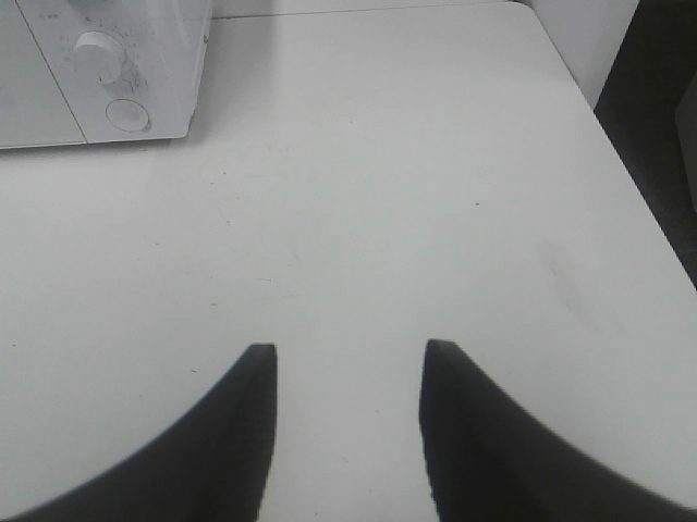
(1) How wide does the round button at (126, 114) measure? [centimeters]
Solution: 3.5
